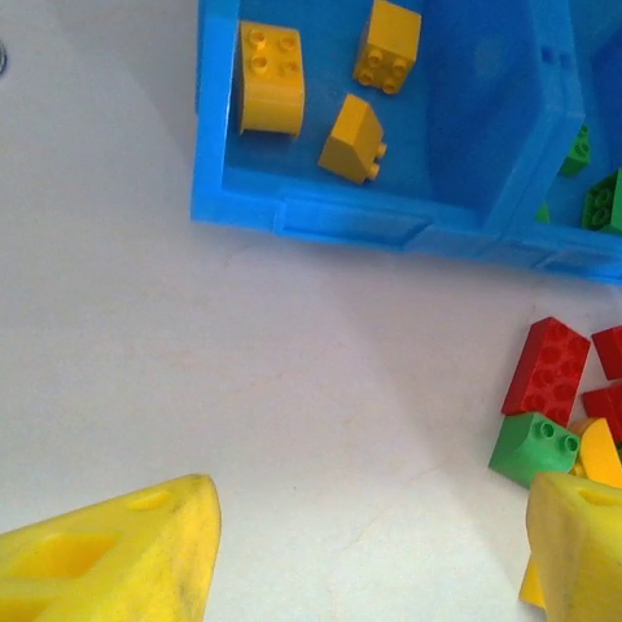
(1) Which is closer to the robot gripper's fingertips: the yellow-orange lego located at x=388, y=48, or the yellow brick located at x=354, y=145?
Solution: the yellow brick
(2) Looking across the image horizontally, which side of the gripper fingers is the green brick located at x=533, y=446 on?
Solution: right
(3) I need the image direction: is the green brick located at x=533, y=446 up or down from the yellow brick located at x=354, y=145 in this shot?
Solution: down
